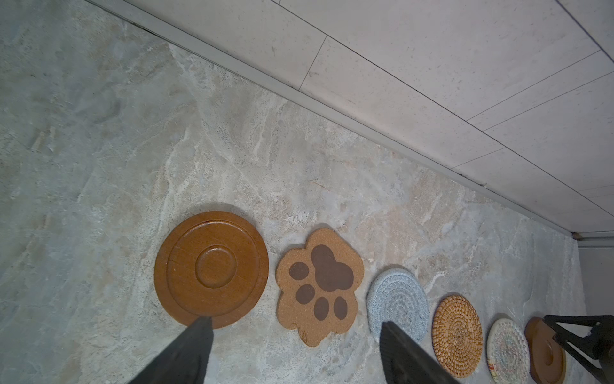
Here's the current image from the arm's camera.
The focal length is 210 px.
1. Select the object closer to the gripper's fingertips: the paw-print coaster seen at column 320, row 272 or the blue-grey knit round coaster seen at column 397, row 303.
The paw-print coaster.
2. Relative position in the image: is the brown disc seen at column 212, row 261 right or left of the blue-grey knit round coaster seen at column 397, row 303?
Left.
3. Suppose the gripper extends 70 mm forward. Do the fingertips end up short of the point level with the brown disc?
Yes.
